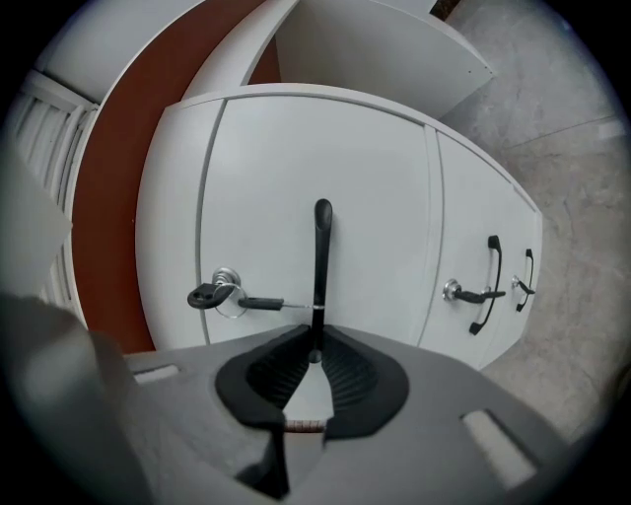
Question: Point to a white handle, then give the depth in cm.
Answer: I don't see a white handle.

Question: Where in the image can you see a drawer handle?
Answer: (322, 257)

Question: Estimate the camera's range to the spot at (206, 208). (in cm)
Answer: The estimated depth of the spot at (206, 208) from the camera is 9.3 centimetres.

